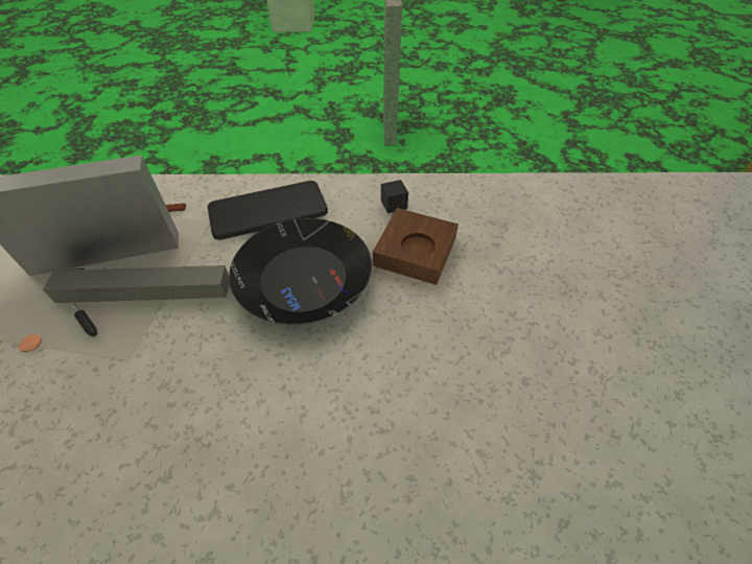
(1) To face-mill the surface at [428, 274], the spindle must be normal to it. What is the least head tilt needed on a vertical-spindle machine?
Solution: About 89°
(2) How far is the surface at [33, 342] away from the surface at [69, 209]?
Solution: About 14 cm
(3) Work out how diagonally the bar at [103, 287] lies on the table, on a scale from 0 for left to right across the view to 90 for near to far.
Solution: About 2°
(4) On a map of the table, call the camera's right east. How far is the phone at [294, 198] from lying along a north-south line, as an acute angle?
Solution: About 70°
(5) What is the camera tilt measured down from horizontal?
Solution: About 50°
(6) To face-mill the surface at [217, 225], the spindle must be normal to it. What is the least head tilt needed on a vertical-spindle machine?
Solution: About 1°
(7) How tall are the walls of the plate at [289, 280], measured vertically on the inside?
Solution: About 2 cm
